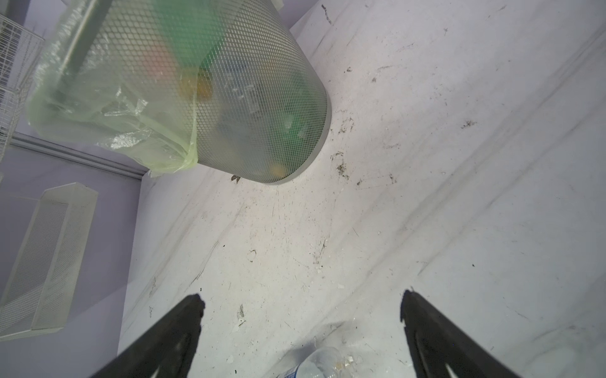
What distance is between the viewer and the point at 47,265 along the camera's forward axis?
20.17 inches

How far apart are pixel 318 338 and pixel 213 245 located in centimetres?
28.4

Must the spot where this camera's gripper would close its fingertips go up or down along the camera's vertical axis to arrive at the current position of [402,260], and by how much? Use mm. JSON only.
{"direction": "down", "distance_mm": 31}

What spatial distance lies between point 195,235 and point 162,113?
38.5 centimetres

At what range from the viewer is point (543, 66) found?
0.22 meters

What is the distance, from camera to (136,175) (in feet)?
2.71

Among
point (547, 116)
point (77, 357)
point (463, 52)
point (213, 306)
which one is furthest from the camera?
point (77, 357)

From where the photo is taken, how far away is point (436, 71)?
0.915ft

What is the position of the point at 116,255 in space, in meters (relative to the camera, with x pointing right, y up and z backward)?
(-0.593, -0.215, -0.688)

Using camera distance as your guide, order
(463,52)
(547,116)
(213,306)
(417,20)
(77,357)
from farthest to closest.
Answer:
1. (77,357)
2. (213,306)
3. (417,20)
4. (463,52)
5. (547,116)

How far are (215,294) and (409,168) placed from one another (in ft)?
1.31

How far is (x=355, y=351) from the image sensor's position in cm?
24.8

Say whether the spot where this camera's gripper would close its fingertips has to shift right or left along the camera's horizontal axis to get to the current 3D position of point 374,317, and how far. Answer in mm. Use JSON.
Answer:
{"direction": "right", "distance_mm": 86}

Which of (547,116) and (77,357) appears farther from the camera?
(77,357)

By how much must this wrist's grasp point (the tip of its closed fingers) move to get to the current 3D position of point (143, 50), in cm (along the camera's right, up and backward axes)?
(-11.2, 13.9, -5.5)

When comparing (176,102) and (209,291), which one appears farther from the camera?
(209,291)

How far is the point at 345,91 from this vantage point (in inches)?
14.07

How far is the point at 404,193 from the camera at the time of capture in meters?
0.26

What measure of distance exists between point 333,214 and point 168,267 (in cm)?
47.2

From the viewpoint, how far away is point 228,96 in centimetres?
21.7

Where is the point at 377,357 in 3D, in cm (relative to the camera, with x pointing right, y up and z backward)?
(8.6, -17.8, -23.5)

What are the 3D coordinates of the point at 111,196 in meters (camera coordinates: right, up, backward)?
(-0.661, -0.039, -0.746)

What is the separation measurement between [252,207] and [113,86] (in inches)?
11.28

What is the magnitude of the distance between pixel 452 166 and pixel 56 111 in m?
0.36

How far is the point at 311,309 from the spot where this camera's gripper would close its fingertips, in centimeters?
22.7

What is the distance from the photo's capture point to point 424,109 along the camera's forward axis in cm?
27.6

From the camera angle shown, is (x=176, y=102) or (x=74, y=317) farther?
(x=74, y=317)
